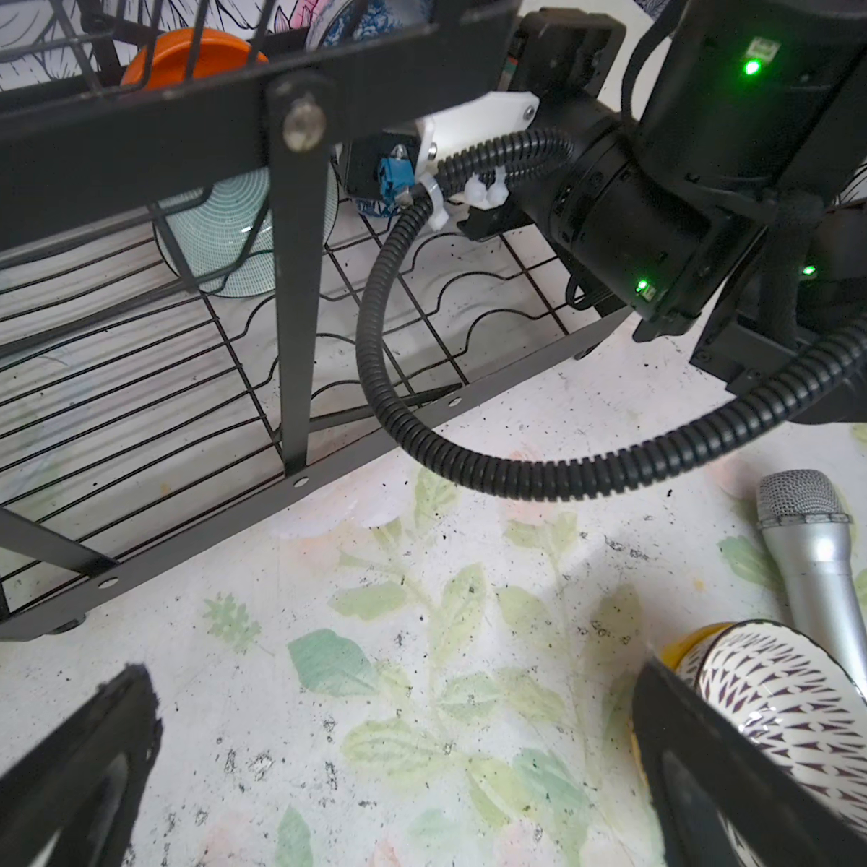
I need the distance from the fingertips to the silver microphone located at x=801, y=516. (in mm)
=> approx. 337 millimeters
Along the tool's pointing axis, how far past the tip is the white black-lattice bowl located at x=772, y=681? (in mm)
=> approx. 111 millimeters
The white black-lattice bowl located at x=772, y=681, left or right of the fingertips, and how much? (in mm)
=> 205 millimeters to the right
